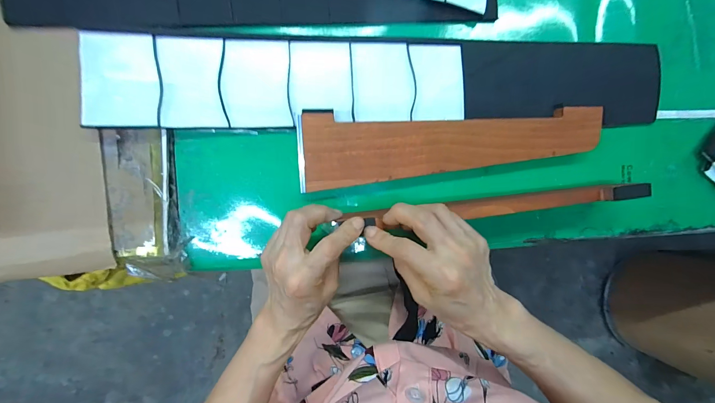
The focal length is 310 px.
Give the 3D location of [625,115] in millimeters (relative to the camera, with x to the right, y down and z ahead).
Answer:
(333, -106, 383)

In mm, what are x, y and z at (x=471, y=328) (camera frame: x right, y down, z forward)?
(92, 103, 251)

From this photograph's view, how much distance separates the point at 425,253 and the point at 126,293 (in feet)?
3.48

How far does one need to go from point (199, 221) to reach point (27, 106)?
19.4 cm

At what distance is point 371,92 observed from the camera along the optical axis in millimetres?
338

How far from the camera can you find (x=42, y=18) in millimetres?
286

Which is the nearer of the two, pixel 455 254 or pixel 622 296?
pixel 455 254

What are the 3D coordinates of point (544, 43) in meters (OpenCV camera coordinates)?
(0.225, -0.190, 0.371)

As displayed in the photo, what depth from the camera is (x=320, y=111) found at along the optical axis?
316 mm

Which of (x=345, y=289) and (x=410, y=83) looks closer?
(x=410, y=83)

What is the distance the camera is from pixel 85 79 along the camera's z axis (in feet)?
0.95

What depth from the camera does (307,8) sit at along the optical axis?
1.085ft

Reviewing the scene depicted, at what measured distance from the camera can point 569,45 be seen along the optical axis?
14.70 inches

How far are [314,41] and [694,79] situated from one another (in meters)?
0.50

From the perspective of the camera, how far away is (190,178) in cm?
31.8

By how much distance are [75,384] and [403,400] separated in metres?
1.19

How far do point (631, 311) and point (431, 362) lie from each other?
1290mm

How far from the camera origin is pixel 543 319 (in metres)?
1.14

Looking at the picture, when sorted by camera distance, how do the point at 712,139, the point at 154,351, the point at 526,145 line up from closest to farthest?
the point at 526,145 < the point at 712,139 < the point at 154,351

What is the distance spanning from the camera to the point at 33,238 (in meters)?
0.30

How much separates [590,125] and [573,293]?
1.06 meters

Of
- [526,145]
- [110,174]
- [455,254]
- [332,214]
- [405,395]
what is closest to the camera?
[405,395]

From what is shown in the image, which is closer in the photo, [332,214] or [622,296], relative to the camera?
[332,214]
